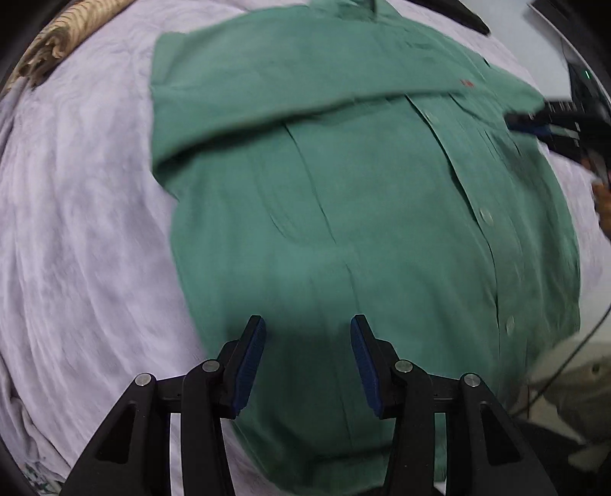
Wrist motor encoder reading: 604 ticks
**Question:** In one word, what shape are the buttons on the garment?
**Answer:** Round

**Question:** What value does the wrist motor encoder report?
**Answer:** The wrist motor encoder reports 604 ticks.

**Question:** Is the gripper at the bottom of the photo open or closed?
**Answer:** The gripper is open.

**Question:** Where along the depth axis is the green button-up work shirt at [343, 190], counting from the camera? Tell me briefly.
**Answer:** 5.9 in, roughly.

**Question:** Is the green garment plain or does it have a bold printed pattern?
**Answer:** The green garment is plain, with no bold printed pattern.

**Question:** Is the spot at [217, 158] located more distant from the camera compared to the spot at [273, 434]?
**Answer:** Yes.

**Question:** In terms of depth, which comes first from the camera: the spot at [268, 203] or the spot at [231, 415]? Tell me briefly.
**Answer:** Should be the spot at [231, 415].

**Question:** Range to the spot at [348, 250]? Answer in a sentence.
**Answer:** I'd estimate 5.6 in.

